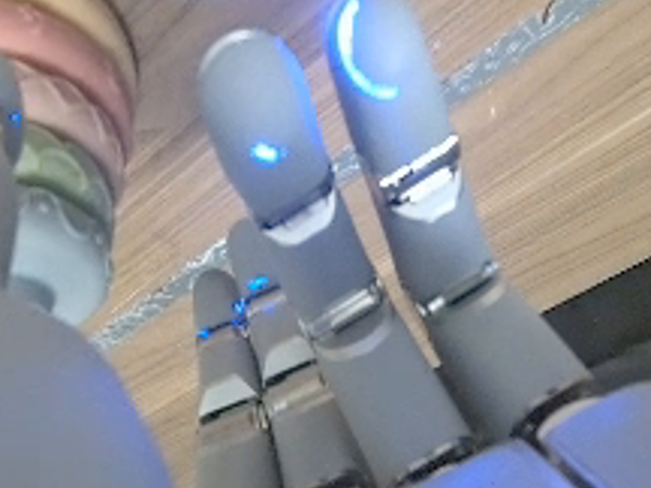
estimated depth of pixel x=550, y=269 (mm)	453
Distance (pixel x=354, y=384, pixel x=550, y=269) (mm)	377
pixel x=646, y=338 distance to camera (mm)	460
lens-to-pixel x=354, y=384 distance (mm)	105
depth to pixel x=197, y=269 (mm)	351
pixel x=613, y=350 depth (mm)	468
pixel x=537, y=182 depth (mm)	372
